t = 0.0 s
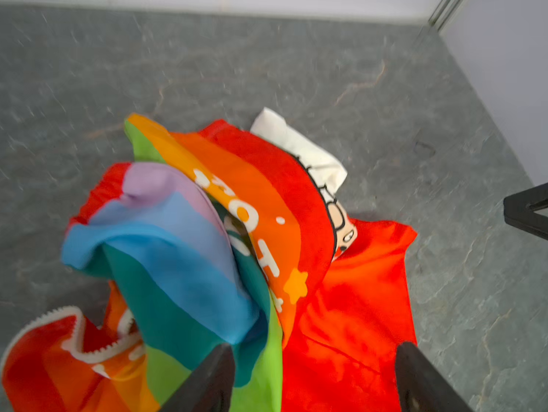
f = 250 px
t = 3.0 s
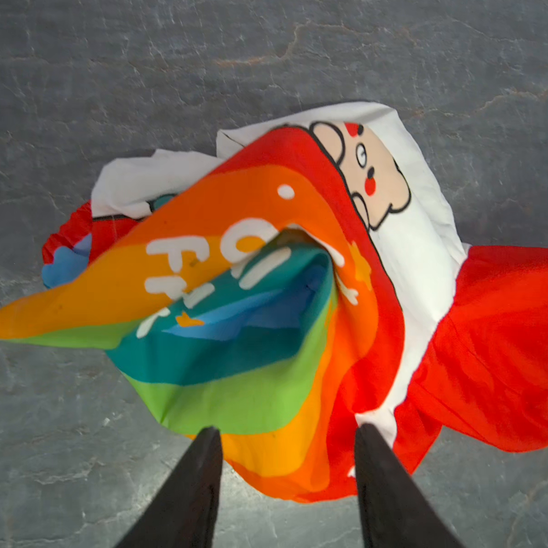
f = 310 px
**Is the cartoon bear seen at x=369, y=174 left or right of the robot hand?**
Right.

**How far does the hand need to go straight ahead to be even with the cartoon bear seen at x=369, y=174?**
0.142 metres.

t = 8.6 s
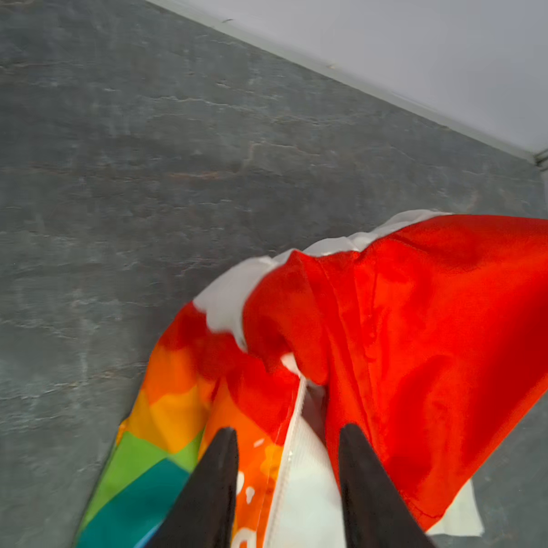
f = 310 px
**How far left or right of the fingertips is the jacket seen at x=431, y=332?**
Right 0.113 metres.

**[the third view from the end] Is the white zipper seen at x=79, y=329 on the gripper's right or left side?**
Left.

